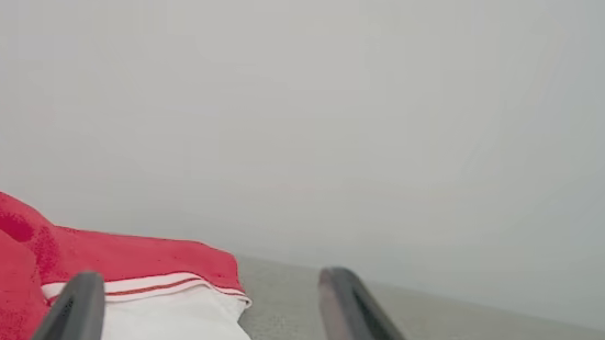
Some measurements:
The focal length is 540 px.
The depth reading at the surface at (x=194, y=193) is 0.668 meters.
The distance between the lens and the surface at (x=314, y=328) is 0.418 meters.
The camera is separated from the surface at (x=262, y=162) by 0.658 meters.
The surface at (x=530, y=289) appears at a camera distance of 0.716 meters.
